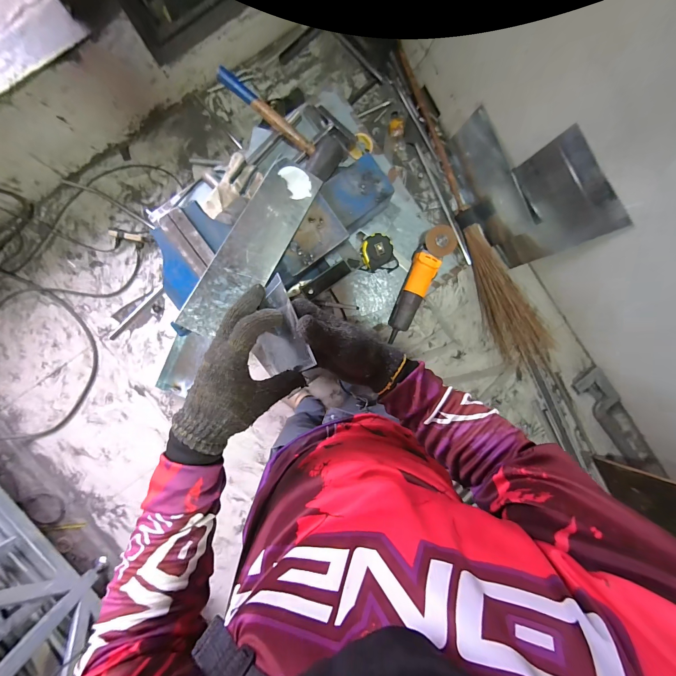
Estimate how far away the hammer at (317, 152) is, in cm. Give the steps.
Edges: (222, 66), (331, 176)
Actual size parallel to the image plane ~ 37.1 cm
Size in the image = sqrt((331 - 222)**2 + (176 - 66)**2) = 155 px
Focal length ~ 290 px
Distance from the camera = focal length * actual size / size in the image = 290 * 37.1 / 155 = 69.4 cm
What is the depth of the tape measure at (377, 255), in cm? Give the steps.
Edges: (374, 233), (373, 272)
Actual size parallel to the image plane ~ 10.4 cm
Size in the image = sqrt((374 - 373)**2 + (272 - 233)**2) = 39 px
Distance from the camera = focal length * actual size / size in the image = 290 * 10.4 / 39 = 77.3 cm
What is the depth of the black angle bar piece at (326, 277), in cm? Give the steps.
Edges: (303, 294), (350, 264)
Actual size parallel to the image plane ~ 14.8 cm
Size in the image = sqrt((350 - 303)**2 + (294 - 264)**2) = 56 px
Distance from the camera = focal length * actual size / size in the image = 290 * 14.8 / 56 = 76.6 cm
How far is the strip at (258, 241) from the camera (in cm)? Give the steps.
Edges: (295, 170), (194, 333)
Actual size parallel to the image plane ~ 35.9 cm
Size in the image = sqrt((295 - 194)**2 + (333 - 170)**2) = 192 px
Distance from the camera = focal length * actual size / size in the image = 290 * 35.9 / 192 = 54.2 cm
